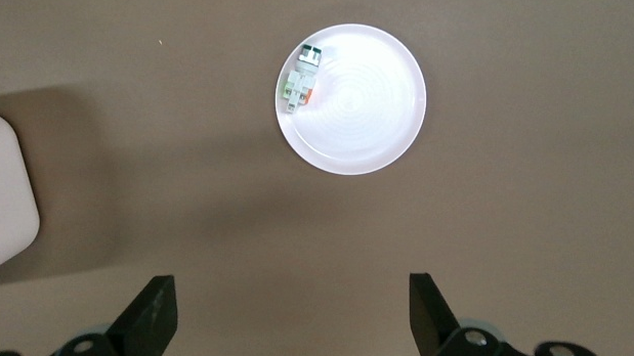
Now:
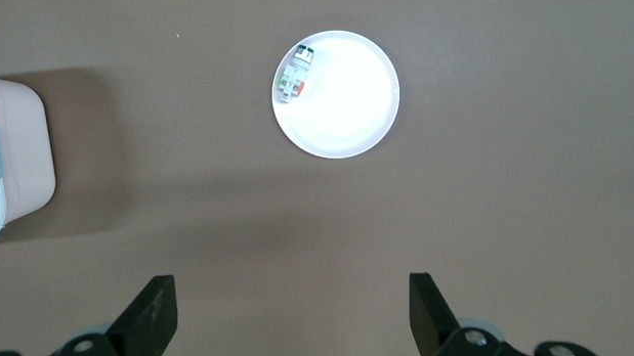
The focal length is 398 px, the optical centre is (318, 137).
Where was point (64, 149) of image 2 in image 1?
[45, 181]
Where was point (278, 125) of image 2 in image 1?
[285, 140]
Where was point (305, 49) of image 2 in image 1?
[311, 50]
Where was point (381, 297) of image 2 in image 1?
hidden
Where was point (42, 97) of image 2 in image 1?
[13, 124]
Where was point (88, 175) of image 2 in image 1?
[75, 208]
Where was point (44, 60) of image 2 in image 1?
[11, 81]
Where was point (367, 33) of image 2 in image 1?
[383, 24]
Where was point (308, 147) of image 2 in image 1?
[322, 164]
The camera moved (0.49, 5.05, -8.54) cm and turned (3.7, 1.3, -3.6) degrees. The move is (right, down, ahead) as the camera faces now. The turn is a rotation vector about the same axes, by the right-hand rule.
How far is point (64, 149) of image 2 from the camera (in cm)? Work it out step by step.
In image 1: (45, 181)
Lens distortion: small
Without the rotation = (45, 181) rotated by (-3.7, -1.3, 3.6) degrees = (26, 190)
Parallax in y = 190 - 149 = 41 px
Pixels from centre = 190 - 137 = 53 px
Depth = (focal length * move down - pixels from centre * move ahead) / parallax = (398 * 5.05 - 53 * (-8.54)) / 41 = (2009.9 - (-452.62)) / 41 = 2462.52 / 41 = 60.1 cm
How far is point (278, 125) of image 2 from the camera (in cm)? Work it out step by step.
In image 1: (285, 140)
Lens distortion: small
Without the rotation = (285, 140) rotated by (-3.7, -1.3, 3.6) degrees = (275, 163)
Parallax in y = 163 - 125 = 38 px
Pixels from centre = 163 - 137 = 26 px
Depth = (focal length * move down - pixels from centre * move ahead) / parallax = (398 * 5.05 - 26 * (-8.54)) / 38 = (2009.9 - (-222.04)) / 38 = 2231.94 / 38 = 58.7 cm
